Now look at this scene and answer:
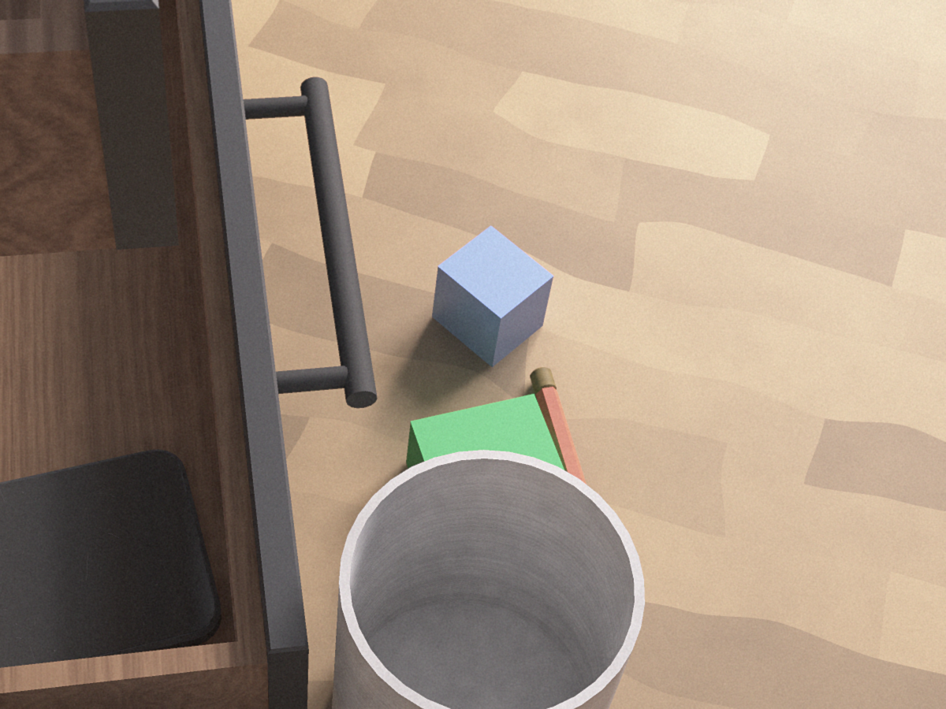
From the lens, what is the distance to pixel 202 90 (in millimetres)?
625

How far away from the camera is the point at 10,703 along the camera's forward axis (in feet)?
1.611

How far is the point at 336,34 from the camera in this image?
748 mm

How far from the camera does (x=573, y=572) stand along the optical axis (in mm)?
541

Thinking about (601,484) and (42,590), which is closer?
(42,590)

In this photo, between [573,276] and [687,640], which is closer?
[687,640]

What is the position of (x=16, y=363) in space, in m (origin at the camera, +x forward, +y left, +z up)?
(0.610, 0.166, -0.003)

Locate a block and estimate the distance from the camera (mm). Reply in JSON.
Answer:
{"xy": [491, 295], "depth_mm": 632}

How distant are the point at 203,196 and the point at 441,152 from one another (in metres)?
0.147

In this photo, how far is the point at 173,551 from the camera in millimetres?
563

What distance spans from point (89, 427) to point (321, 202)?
0.118m

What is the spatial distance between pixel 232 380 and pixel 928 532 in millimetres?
268

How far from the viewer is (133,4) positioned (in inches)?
10.81

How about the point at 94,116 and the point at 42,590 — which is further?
the point at 42,590

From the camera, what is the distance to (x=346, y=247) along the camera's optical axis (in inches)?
23.96

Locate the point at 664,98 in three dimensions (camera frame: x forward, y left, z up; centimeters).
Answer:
(74.4, -8.5, 11.4)

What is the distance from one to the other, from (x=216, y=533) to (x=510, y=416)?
0.371ft

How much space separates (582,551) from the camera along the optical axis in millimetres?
527
